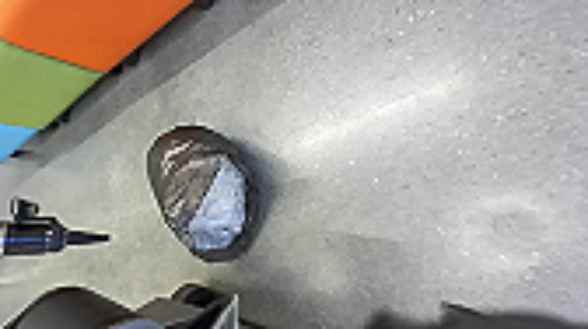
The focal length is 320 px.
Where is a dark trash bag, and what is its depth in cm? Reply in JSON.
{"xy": [201, 176], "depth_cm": 69.1}
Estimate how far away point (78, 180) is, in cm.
145.2
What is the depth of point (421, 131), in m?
0.653
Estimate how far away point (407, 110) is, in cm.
67.2
